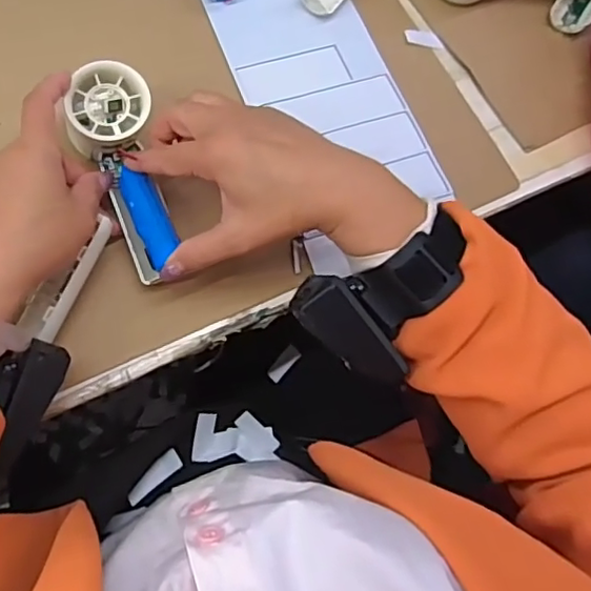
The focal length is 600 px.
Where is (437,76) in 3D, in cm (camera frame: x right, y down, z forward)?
(11.8, -18.6, 50.1)

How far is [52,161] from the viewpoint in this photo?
31.7 centimetres

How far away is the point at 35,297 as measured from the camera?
369 millimetres

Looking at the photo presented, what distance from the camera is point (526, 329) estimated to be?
0.344 m

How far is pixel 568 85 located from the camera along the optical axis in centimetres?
52.5

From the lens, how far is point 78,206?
13.15 inches

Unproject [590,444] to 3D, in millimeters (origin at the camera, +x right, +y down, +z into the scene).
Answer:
(142, 68, 353)

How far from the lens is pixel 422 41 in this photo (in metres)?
0.504

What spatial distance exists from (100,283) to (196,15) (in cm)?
23.9

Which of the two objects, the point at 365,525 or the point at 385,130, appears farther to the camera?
the point at 385,130

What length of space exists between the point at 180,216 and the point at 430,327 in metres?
0.183

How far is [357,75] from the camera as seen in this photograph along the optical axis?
47.7 centimetres

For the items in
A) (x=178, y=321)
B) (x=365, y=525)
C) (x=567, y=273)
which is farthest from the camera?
(x=567, y=273)

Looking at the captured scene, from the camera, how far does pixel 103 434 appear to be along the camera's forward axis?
3.484 ft

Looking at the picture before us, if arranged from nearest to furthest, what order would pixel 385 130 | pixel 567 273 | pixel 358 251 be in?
pixel 358 251 → pixel 385 130 → pixel 567 273

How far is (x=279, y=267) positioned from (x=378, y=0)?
26.1 centimetres

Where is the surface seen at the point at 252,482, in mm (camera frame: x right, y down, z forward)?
(-26, 95, 346)

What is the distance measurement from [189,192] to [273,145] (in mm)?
104

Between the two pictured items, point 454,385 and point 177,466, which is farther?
point 177,466

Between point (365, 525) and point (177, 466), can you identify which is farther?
point (177, 466)

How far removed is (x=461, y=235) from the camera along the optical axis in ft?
1.143

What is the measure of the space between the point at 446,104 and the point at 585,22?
0.153 meters

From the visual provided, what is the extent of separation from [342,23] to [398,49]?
52 millimetres
